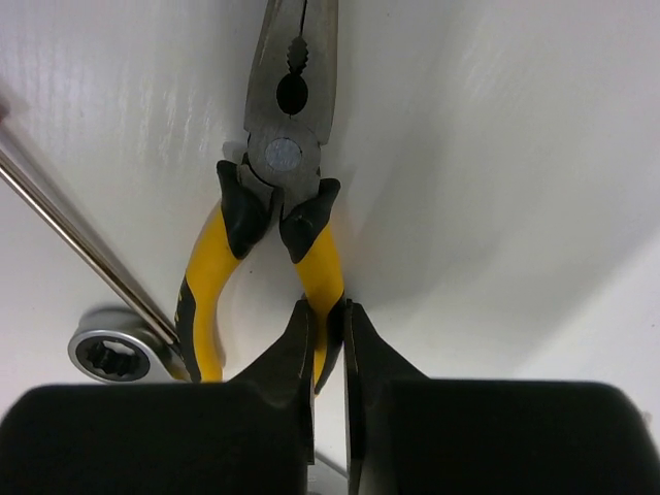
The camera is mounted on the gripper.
Prompt: Give me the depth of point [330, 211]. (in centimeters) No need to be exact.
Response: 12

Prompt: From the camera, how far is point [349, 265], in centimeters? No need to be exact.
Response: 14

Prompt: What distance separates point [486, 287] from point [330, 211], in centimeters? No need to be exact.
Response: 7

Prompt: Depth estimate for point [455, 50], please. (in centimeters) No need to be exact.
Response: 10

Prompt: which of point [486, 287] and point [138, 85] does the camera see from farther away
Response: point [486, 287]

Prompt: Let me know the depth of point [295, 239]. (in centimeters) No need to be exact.
Response: 11

Prompt: If I'm looking through this camera, how far away is point [344, 347], in centimeters? No need to be exact.
Response: 12

